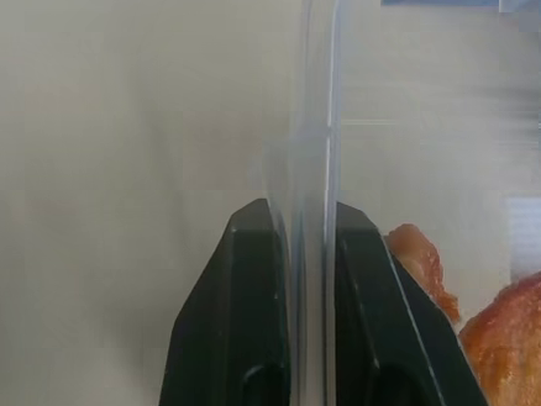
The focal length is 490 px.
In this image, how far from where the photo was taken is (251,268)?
0.072 metres

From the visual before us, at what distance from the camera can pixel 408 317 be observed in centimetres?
7.3

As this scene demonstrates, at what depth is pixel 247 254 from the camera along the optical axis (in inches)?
2.91

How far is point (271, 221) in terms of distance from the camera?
75mm

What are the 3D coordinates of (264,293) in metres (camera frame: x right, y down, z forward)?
(-0.001, 0.012, 0.067)

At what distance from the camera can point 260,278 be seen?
70 millimetres

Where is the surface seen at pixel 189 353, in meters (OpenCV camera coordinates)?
(-0.011, 0.020, 0.065)

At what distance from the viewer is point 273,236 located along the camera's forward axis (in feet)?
0.243

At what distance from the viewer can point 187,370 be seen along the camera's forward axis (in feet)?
0.209

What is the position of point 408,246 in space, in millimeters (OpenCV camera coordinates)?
(29, 9, 105)

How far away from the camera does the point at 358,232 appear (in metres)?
0.072

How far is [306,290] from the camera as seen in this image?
0.262 feet
